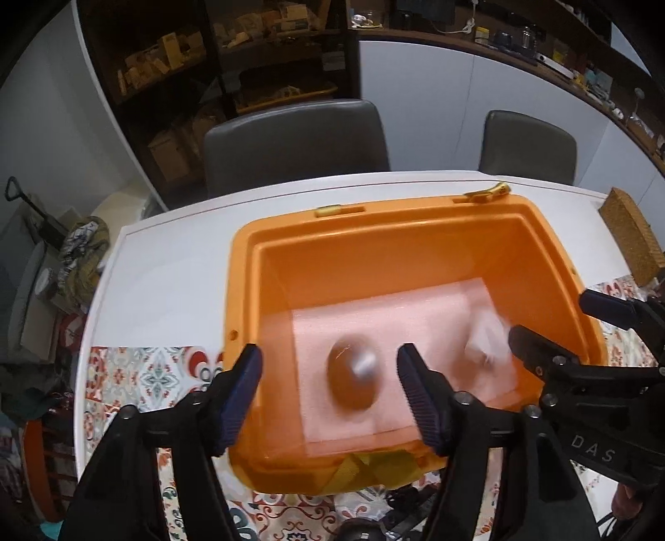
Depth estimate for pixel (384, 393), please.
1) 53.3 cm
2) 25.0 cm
2) 25.0 cm
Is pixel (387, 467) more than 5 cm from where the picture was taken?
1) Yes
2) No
1) Yes
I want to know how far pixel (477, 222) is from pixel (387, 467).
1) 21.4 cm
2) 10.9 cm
1) 21.4 cm
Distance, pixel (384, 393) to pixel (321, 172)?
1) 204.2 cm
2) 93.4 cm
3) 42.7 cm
3) 42.7 cm
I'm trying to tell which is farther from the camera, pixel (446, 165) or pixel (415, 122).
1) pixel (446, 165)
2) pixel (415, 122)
1) pixel (446, 165)
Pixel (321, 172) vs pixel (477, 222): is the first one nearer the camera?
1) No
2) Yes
1) No
